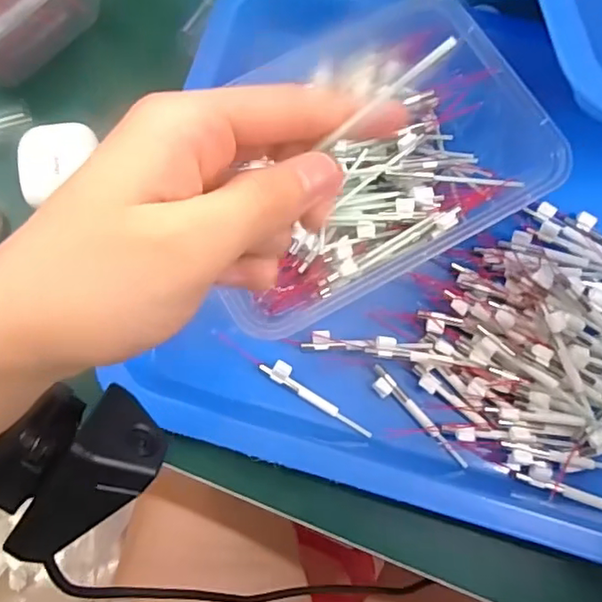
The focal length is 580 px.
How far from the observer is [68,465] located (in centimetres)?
17.4

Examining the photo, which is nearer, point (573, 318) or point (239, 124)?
point (239, 124)

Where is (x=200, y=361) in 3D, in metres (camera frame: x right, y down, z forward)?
(-0.052, 0.030, 0.288)

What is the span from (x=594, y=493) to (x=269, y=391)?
16.3 cm

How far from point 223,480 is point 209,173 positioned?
0.18 meters

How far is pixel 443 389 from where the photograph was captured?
0.31 metres

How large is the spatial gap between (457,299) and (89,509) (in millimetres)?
203

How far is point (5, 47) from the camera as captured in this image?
305 mm

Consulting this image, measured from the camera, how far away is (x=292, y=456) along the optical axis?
27.0cm

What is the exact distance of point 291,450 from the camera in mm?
272

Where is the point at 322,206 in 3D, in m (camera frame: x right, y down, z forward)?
(0.005, -0.029, 0.175)

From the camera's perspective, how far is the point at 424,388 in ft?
0.98

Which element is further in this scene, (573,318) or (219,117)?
(573,318)

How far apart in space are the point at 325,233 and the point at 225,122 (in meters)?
0.14

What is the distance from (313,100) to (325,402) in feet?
0.55

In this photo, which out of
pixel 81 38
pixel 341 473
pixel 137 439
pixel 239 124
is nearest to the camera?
pixel 239 124

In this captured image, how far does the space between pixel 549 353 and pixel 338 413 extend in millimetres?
105

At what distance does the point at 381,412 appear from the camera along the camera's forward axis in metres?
0.30

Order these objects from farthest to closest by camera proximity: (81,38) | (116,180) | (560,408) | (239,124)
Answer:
1. (81,38)
2. (560,408)
3. (239,124)
4. (116,180)

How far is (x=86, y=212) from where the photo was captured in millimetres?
134

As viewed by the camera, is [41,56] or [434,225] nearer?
[434,225]

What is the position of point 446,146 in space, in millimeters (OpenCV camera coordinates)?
(79, -86, 330)

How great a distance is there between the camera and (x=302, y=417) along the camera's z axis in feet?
0.95
